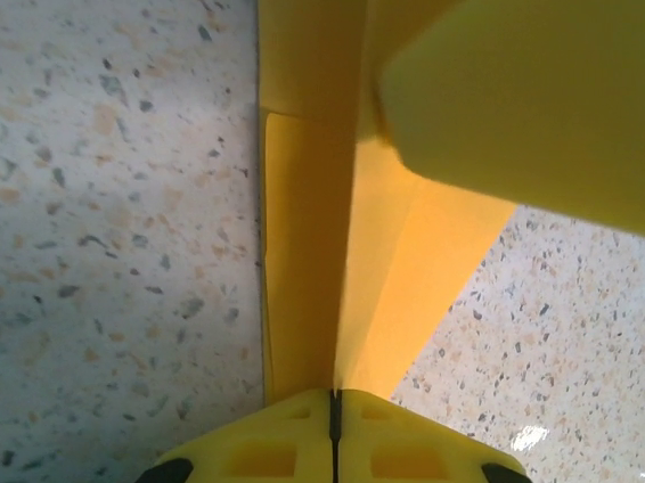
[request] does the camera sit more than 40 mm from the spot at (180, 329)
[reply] Yes.
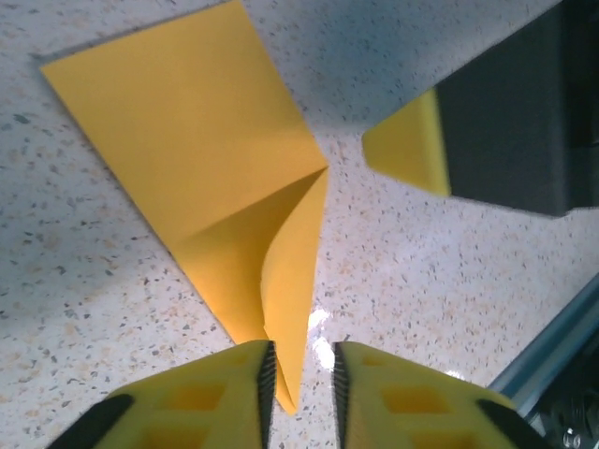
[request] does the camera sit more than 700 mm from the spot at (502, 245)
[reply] No.
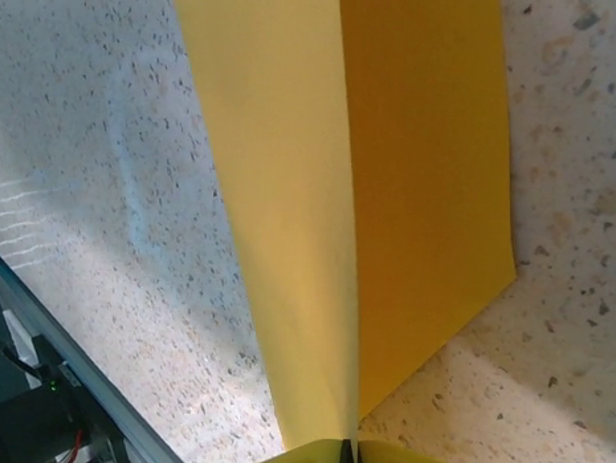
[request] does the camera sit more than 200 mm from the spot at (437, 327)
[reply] No.
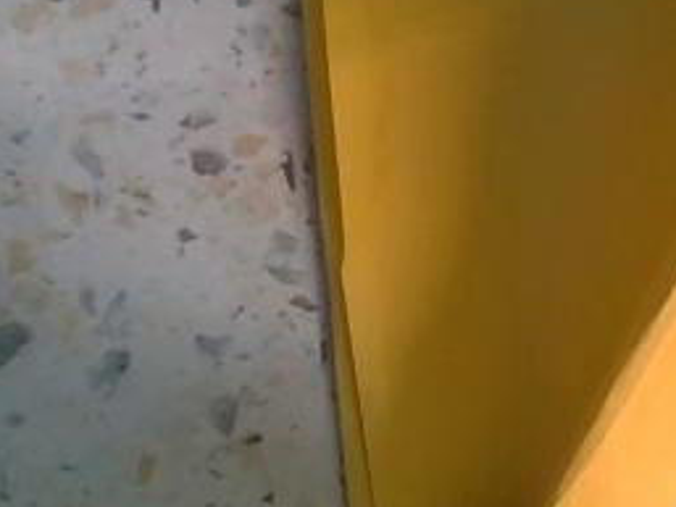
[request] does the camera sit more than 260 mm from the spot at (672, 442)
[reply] No.
